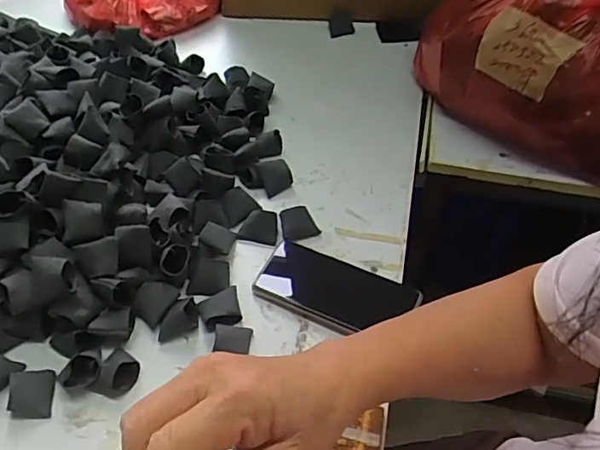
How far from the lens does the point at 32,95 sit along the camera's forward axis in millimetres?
621

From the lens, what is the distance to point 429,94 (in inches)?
29.69

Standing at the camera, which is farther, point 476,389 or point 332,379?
point 476,389

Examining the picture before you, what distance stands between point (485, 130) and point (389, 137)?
12.4cm

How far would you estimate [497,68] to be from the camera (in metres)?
0.610

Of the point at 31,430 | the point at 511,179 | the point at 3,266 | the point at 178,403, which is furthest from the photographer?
the point at 511,179

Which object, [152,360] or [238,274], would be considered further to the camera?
[238,274]

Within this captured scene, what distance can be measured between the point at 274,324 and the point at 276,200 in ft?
0.560

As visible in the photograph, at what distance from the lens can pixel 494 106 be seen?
2.072 ft

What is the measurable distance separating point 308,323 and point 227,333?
8.0cm

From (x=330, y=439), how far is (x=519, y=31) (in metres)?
0.513

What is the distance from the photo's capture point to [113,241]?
52.3 centimetres

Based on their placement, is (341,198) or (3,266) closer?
(3,266)

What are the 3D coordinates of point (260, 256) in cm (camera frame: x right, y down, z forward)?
(-4.4, 3.4, 58.2)

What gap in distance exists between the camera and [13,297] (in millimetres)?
481

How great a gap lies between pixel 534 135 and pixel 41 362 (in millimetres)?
591

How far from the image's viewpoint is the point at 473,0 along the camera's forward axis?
2.095 feet

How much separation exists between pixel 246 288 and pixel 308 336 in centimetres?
8.3

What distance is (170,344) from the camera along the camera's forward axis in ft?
1.687

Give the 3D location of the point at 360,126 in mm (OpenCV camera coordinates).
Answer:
(85, -137, 736)

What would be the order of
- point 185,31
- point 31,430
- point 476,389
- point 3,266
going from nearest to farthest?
point 476,389
point 31,430
point 3,266
point 185,31

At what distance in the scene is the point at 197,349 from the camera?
519 millimetres

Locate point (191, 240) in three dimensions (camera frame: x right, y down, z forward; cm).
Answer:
(-11.8, 1.7, 57.3)
